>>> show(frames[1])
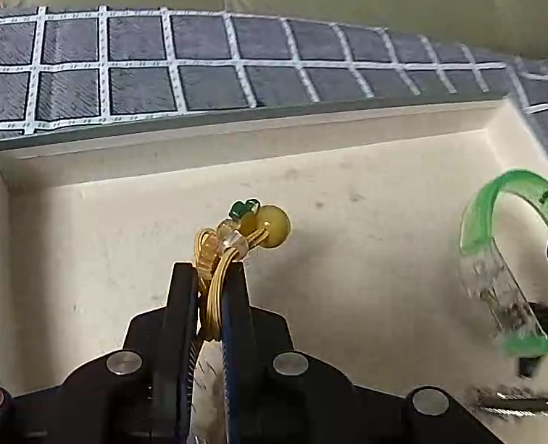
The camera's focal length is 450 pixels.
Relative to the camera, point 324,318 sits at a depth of 179 mm.
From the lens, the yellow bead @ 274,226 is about 137 mm away.
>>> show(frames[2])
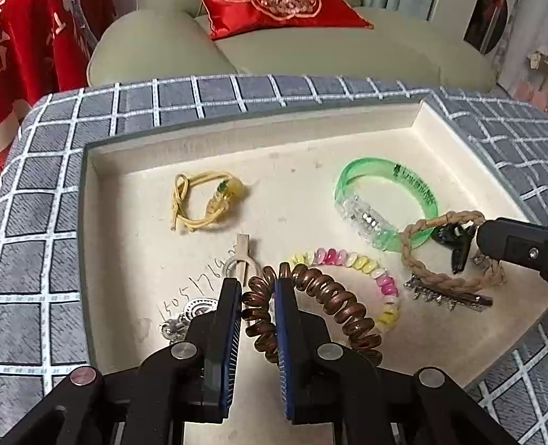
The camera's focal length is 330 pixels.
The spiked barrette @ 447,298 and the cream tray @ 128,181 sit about 222 mm from each other.
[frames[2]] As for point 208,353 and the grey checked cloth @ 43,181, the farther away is the grey checked cloth @ 43,181.
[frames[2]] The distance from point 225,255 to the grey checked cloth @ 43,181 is 151 mm.
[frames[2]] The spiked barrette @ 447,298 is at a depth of 180 mm.
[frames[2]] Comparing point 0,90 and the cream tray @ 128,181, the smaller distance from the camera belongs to the cream tray @ 128,181.
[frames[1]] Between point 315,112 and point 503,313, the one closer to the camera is point 503,313.
